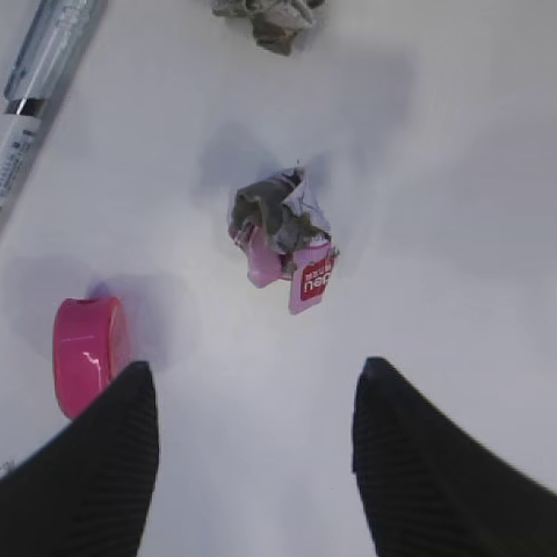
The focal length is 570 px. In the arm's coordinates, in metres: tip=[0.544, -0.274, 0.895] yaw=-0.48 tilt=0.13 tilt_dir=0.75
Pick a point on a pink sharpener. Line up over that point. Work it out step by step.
Pink sharpener: at (89, 335)
Spot straight below the gripper: (237, 252)
Offset right in the picture ≈ -0.048 m
Offset up in the picture ≈ -0.020 m
Picture right, in the arm's axes = (cos(yaw), sin(yaw)) = (cos(-0.48), sin(-0.48)) = (0.887, -0.462)
Picture up, in the arm's axes = (-sin(yaw), cos(yaw)) = (0.462, 0.887)
Move = offset right × picture right + offset up × picture up = -0.048 × (0.887, -0.462) + (-0.020) × (0.462, 0.887) = (-0.052, 0.004) m
Target = tip + move = (0.544, -0.274) + (-0.052, 0.004) = (0.492, -0.270) m
Distance to move = √((-0.052)² + 0.004²) = 0.052 m
Lined up before the move (within 0.02 m)? 0.052 ≥ 0.02, so no
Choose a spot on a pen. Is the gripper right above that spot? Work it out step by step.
Pen: at (64, 23)
Spot straight below the gripper: (237, 252)
Offset right in the picture ≈ -0.055 m
Offset up in the picture ≈ 0.076 m
Picture right, in the arm's axes = (cos(yaw), sin(yaw)) = (cos(-0.48), sin(-0.48)) = (0.887, -0.462)
Picture up, in the arm's axes = (-sin(yaw), cos(yaw)) = (0.462, 0.887)
Move = offset right × picture right + offset up × picture up = -0.055 × (0.887, -0.462) + 0.076 × (0.462, 0.887) = (-0.014, 0.093) m
Target = tip + move = (0.544, -0.274) + (-0.014, 0.093) = (0.530, -0.181) m
Distance to move = √((-0.014)² + 0.093²) = 0.094 m
Lined up (within 0.02 m)? 0.094 ≥ 0.02, so no
